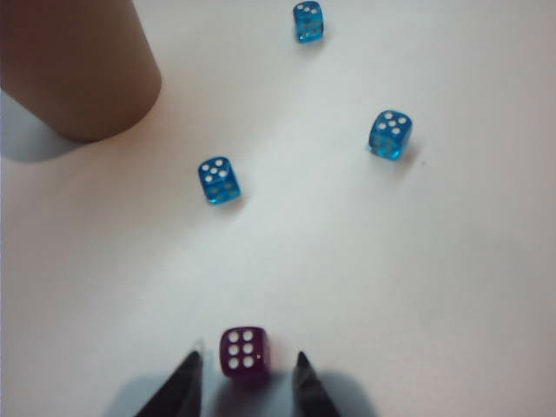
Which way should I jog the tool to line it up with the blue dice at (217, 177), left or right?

left

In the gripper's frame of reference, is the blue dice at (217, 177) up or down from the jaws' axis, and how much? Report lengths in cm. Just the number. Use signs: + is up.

2.5

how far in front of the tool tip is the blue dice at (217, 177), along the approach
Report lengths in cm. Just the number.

5.6

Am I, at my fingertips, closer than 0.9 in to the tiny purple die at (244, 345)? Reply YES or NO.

YES.

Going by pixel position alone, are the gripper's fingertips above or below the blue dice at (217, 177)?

Below.

